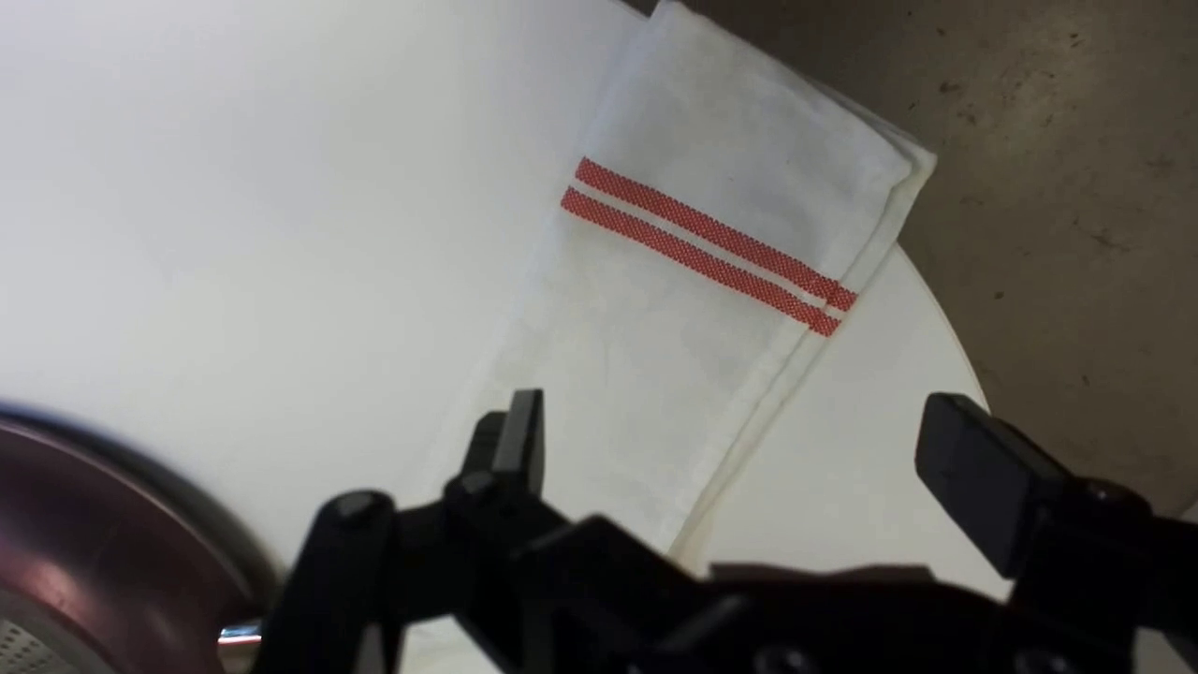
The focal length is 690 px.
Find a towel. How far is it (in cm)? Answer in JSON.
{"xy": [674, 393], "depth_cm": 34.3}
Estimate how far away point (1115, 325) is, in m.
1.14
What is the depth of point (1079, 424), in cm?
121.6
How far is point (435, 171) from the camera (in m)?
0.30
